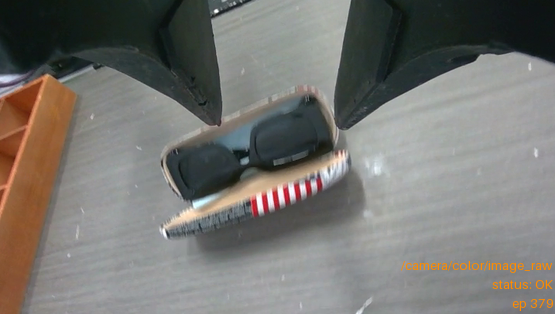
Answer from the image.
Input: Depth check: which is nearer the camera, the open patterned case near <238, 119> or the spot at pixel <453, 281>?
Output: Closer: the spot at pixel <453, 281>
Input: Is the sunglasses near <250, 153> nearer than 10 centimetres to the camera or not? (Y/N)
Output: N
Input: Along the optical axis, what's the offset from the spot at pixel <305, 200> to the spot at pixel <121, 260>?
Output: The gap is 4.6 centimetres.
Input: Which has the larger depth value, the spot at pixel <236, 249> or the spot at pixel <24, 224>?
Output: The spot at pixel <24, 224> is farther.
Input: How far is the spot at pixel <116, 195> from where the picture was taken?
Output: Estimated at 36.6 centimetres.
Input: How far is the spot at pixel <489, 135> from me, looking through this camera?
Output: The camera is 24.1 centimetres from the spot at pixel <489, 135>.
